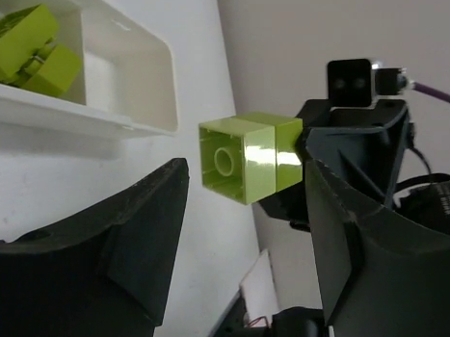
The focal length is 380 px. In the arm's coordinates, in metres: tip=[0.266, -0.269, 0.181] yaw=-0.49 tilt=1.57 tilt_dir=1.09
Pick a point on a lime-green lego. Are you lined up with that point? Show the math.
Lime-green lego: at (8, 44)
Going straight down, the gripper lands: left of the image
Error right in the image ≈ -0.033 m, after correcting for the viewing angle (in raw pixels, the point is right of the landing spot)
Error up in the image ≈ 0.094 m
Image right, in the arm's axes = (cos(yaw), sin(yaw)) = (cos(-0.49), sin(-0.49)) = (0.882, -0.471)
Image up, in the arm's axes = (-sin(yaw), cos(yaw)) = (0.471, 0.882)
Move = error right × image right + error up × image up = -0.033 × (0.882, -0.471) + 0.094 × (0.471, 0.882) = (0.015, 0.098) m
Goal = tip + move = (0.266, -0.269) + (0.015, 0.098) = (0.281, -0.171) m
Distance to move = √(0.015² + 0.098²) = 0.099 m
Lined up (within 0.02 m)? 0.099 ≥ 0.02, so no
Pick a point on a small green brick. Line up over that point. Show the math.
Small green brick: at (237, 147)
Going straight down, the gripper lands: left of the image
Error right in the image ≈ 0.007 m
Error up in the image ≈ 0.015 m
Image right, in the arm's axes = (cos(yaw), sin(yaw)) = (cos(-0.49), sin(-0.49)) = (0.882, -0.471)
Image up, in the arm's axes = (-sin(yaw), cos(yaw)) = (0.471, 0.882)
Move = error right × image right + error up × image up = 0.007 × (0.882, -0.471) + 0.015 × (0.471, 0.882) = (0.013, 0.010) m
Goal = tip + move = (0.266, -0.269) + (0.013, 0.010) = (0.279, -0.259) m
Distance to move = √(0.013² + 0.010²) = 0.016 m
Lined up before the move (within 0.02 m)? 0.016 < 0.02, so yes
